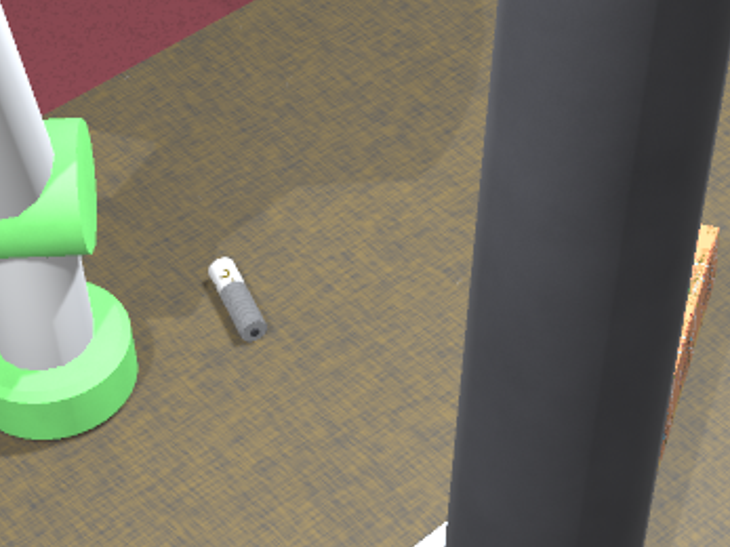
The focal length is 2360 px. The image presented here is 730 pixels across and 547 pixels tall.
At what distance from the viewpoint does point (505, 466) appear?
2.535 ft

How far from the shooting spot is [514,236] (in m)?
0.715

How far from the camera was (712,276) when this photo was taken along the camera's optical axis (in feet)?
3.941

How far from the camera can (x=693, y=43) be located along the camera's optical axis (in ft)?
2.167

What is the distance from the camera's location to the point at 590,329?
2.378 feet

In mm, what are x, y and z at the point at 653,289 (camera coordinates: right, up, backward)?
(88, -5, -720)

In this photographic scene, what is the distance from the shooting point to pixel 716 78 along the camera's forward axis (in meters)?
0.681

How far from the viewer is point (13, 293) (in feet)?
3.661

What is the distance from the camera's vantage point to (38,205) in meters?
1.070

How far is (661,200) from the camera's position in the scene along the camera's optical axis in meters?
0.697
